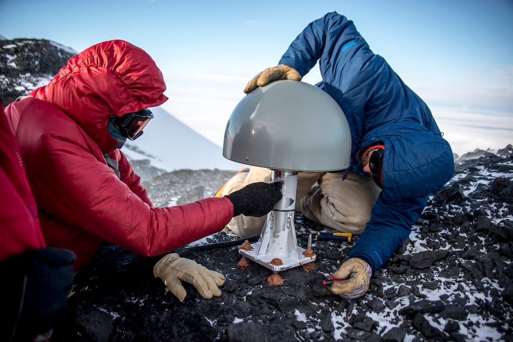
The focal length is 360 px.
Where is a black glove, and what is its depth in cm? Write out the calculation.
Position in the image: (256, 198)
Endpoints: (233, 206), (280, 191)
Size in pixels = √((280 − 233)² + (206 − 191)²) = 49 px
Real size ≈ 14.6 cm
Depth = focal length × real size / size in pixels = 360 × 14.6 / 49 = 107.3 cm
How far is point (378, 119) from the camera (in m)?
1.318
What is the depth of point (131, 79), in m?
0.938
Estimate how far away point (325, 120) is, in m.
0.973
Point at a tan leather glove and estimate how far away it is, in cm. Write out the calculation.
Position in the image: (189, 275)
Endpoints: (154, 265), (221, 285)
Size in pixels = √((221 − 154)² + (285 − 265)²) = 70 px
Real size ≈ 21.9 cm
Depth = focal length × real size / size in pixels = 360 × 21.9 / 70 = 112.6 cm
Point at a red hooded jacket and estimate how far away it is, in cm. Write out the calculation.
Position in the image: (84, 166)
Endpoints: (62, 68), (141, 254)
Size in pixels = √((141 − 62)² + (254 − 68)²) = 202 px
Real size ≈ 51.5 cm
Depth = focal length × real size / size in pixels = 360 × 51.5 / 202 = 91.8 cm
